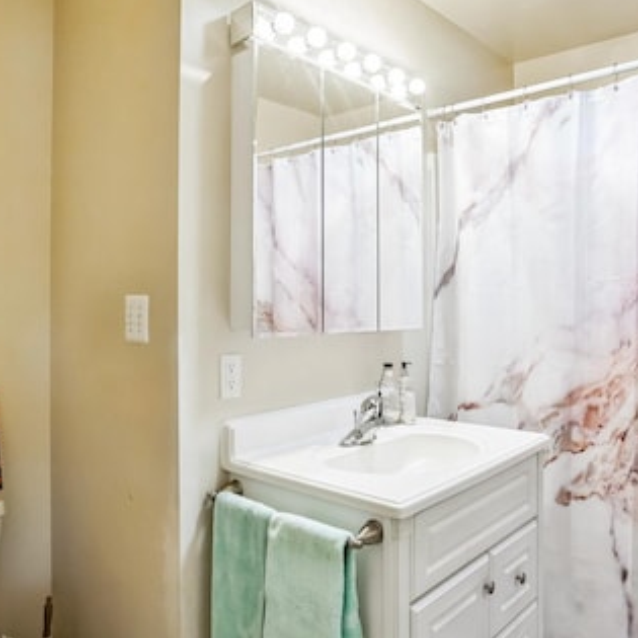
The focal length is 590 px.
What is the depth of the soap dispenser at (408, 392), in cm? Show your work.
Opposite edges: (407, 360), (408, 423)
Actual size ≈ 21.0 cm
Size in pixels = √((408 − 407)² + (423 − 360)²) = 63 px
Depth = focal length × actual size / size in pixels = 590 × 21.0 / 63 = 196.7 cm
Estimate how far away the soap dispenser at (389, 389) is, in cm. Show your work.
Opposite edges: (387, 362), (391, 423)
Actual size ≈ 20.5 cm
Size in pixels = √((391 − 387)² + (423 − 362)²) = 61 px
Depth = focal length × actual size / size in pixels = 590 × 20.5 / 61 = 198.3 cm
